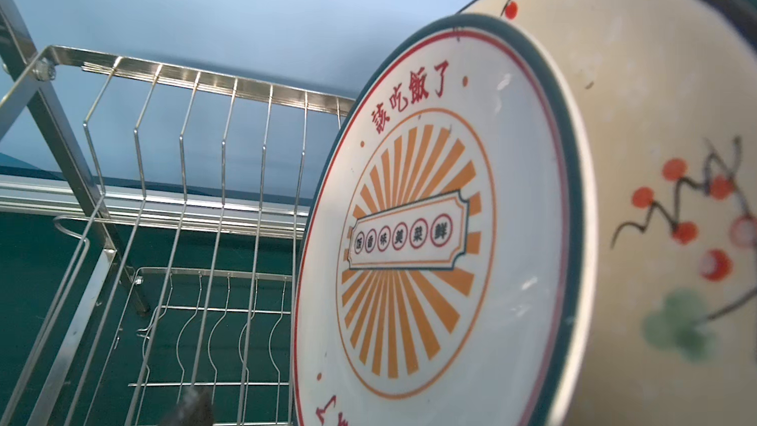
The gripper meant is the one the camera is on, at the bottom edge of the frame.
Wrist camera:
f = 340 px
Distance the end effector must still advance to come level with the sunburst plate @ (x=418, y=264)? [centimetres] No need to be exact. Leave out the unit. 4
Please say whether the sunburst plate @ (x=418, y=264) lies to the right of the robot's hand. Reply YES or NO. YES.
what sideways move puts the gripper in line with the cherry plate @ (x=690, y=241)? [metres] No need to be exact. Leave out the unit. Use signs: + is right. 0.07
